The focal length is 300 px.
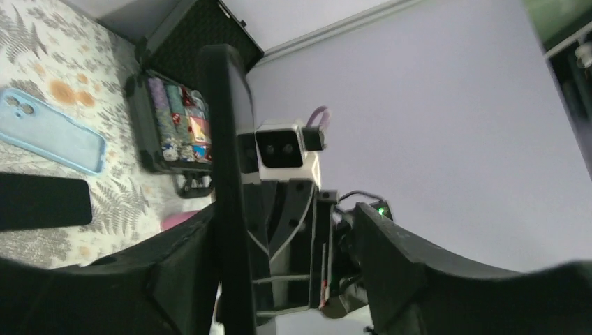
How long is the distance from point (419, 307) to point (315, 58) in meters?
0.92

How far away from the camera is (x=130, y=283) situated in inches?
2.48

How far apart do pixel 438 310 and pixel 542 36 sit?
9.412ft

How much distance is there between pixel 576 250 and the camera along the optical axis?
73.9 cm

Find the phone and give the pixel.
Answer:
(227,160)

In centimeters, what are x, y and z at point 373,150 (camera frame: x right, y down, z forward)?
(22.0, -5.9, 87.2)

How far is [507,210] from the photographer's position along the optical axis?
778 mm

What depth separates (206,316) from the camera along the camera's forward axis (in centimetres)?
11.4

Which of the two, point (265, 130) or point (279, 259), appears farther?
point (265, 130)

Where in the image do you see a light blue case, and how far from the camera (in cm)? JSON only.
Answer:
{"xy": [52, 136], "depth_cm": 43.2}

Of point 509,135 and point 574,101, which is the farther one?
point 574,101

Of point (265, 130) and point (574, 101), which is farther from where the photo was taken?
point (574, 101)

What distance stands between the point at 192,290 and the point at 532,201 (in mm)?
924

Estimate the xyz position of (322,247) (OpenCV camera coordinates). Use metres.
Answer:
(0.020, 0.061, 0.237)

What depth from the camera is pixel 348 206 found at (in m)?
0.88

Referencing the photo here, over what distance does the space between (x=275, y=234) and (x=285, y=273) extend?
32mm

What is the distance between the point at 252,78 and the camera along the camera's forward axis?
3.165 feet

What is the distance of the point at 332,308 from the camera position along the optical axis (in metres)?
0.34

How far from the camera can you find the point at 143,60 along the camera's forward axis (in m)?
0.60
